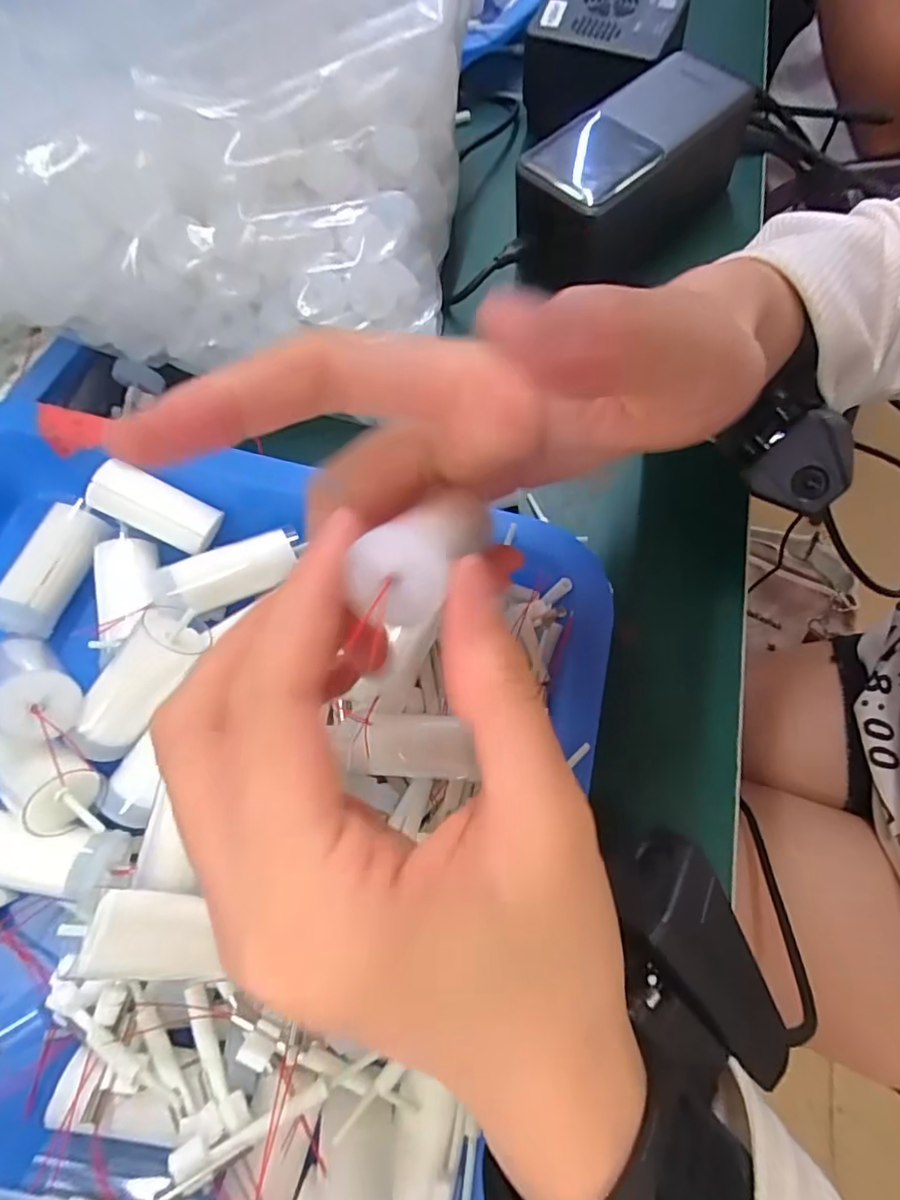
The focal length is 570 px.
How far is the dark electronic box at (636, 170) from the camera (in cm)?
29.6
